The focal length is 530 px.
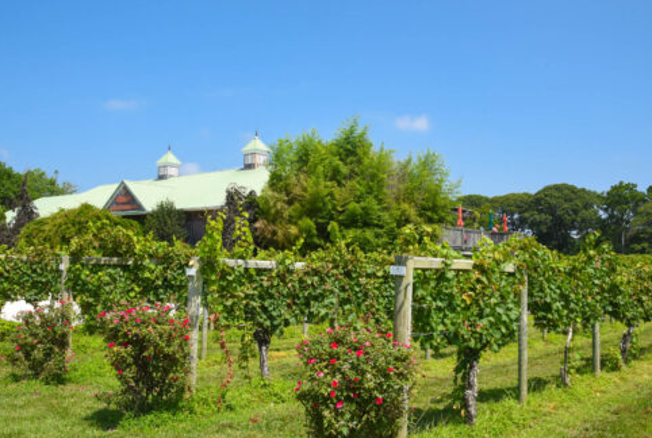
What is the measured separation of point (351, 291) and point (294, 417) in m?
2.48

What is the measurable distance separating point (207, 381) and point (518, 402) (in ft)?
15.9

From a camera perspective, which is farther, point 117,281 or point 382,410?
point 117,281

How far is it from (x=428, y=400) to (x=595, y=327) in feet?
12.3

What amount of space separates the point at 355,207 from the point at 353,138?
4.69 m

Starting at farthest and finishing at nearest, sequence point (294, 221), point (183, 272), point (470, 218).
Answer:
point (470, 218)
point (294, 221)
point (183, 272)

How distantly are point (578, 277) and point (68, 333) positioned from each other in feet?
28.1

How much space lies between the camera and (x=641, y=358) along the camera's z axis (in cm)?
1170

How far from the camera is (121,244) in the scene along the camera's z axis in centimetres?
971

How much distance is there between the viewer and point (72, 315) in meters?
8.82

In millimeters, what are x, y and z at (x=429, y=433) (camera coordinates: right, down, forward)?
(1125, 2336, 5780)

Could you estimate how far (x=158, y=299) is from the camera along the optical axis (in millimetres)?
9348

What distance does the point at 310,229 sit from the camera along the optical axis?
79.9 feet

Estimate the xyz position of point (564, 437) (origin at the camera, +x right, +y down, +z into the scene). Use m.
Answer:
(2.71, 2.49, 6.11)

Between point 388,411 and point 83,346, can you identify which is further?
point 83,346

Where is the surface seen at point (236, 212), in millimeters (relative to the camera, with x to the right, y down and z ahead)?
(-4225, -279, 24883)

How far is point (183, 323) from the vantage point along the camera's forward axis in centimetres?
668

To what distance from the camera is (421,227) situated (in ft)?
22.6

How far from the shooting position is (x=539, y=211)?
75824mm

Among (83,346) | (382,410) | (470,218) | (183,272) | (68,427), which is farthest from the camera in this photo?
(470,218)

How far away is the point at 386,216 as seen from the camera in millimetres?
24663

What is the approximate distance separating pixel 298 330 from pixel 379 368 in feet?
37.7

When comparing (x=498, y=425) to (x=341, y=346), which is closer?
(x=341, y=346)
